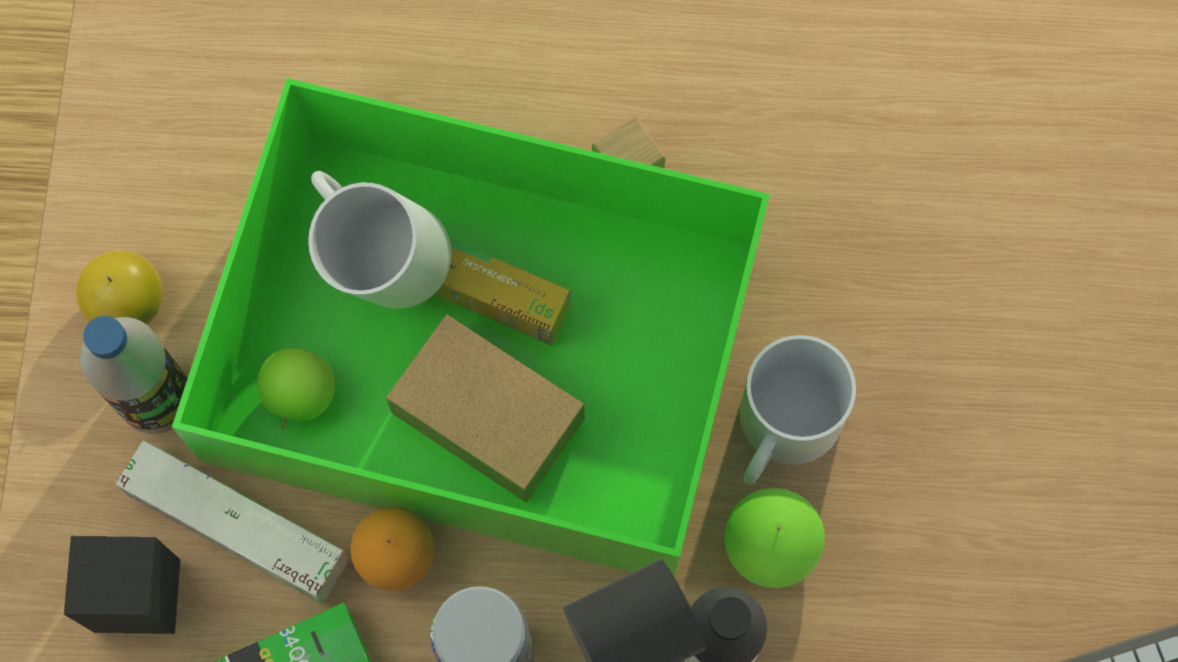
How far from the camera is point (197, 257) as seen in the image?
67.18 inches

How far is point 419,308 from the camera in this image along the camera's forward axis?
169.0 cm

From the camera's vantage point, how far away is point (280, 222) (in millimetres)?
1700

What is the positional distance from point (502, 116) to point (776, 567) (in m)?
0.466

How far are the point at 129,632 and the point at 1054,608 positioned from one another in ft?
2.434

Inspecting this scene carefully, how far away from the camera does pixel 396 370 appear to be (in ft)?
5.493

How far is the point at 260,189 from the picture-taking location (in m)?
1.611

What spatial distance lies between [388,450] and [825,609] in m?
0.378

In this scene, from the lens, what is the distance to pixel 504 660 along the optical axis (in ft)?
4.783

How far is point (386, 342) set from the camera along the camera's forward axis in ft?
5.516

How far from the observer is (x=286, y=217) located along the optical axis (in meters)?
1.713

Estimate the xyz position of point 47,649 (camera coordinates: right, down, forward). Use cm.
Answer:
(-43.4, 25.5, 161.2)

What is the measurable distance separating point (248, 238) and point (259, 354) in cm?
11.6

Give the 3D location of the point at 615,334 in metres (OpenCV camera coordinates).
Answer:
(0.022, 0.003, 1.683)
